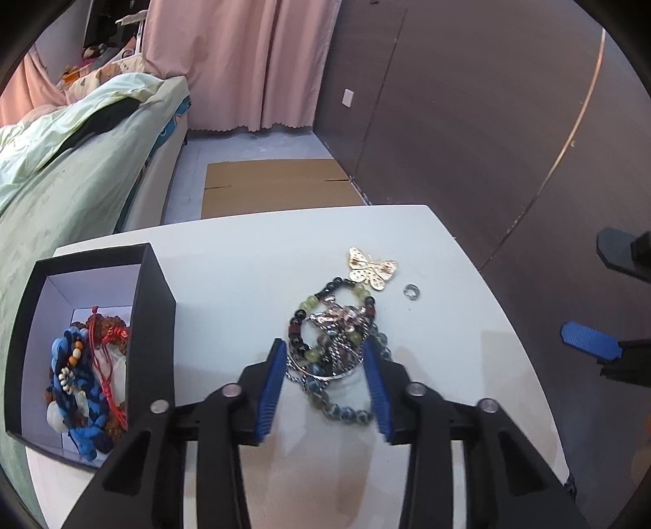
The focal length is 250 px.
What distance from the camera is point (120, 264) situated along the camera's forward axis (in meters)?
0.11

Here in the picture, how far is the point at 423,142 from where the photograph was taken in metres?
0.67

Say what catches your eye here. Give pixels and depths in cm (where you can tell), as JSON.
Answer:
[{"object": "gold filigree butterfly brooch", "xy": [372, 269], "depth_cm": 20.0}, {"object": "small silver ring", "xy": [410, 290]}, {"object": "white table", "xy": [244, 277], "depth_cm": 17.8}]

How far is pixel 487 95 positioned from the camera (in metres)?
0.40

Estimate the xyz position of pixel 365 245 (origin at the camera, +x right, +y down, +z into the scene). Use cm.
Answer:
(3.6, -3.0, 22.2)

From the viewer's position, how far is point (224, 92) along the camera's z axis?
3.386ft

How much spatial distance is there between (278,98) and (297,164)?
1.653 ft

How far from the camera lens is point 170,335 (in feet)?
0.43

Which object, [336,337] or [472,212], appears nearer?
[336,337]

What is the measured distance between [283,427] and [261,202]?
93.5cm

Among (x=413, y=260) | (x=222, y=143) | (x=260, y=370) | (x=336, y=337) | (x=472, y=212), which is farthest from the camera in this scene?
(x=222, y=143)

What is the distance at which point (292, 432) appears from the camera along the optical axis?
121mm

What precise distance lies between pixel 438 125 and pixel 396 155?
0.23 metres

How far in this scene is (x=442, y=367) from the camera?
0.16 meters

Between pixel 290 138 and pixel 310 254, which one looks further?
pixel 290 138

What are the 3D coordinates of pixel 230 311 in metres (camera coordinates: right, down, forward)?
(-0.064, 0.022, 0.159)

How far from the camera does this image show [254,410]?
0.238 ft

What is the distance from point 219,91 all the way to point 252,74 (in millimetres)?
205
